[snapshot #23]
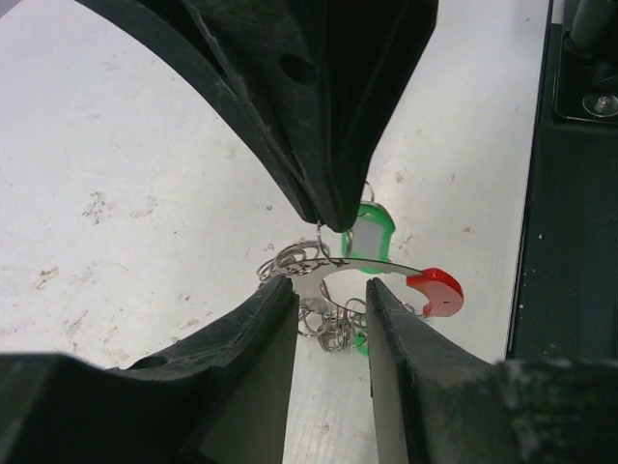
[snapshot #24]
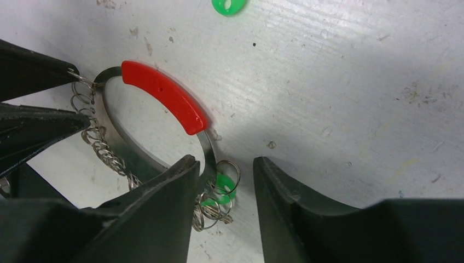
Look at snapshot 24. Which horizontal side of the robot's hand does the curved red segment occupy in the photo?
left
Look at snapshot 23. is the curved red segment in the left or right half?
right
